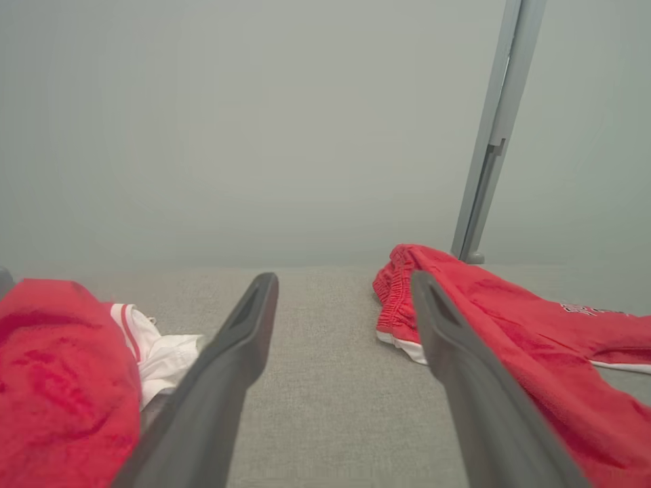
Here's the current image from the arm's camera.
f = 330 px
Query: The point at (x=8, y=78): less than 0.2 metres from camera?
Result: No.
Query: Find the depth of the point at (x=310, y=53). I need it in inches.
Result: Looks like 22 inches.
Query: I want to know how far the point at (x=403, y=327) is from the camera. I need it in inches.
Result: I'd say 11 inches.
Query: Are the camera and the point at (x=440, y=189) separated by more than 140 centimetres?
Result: No.
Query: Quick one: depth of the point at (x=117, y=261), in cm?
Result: It's about 68 centimetres away.
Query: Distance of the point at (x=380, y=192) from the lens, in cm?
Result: The depth is 67 centimetres.
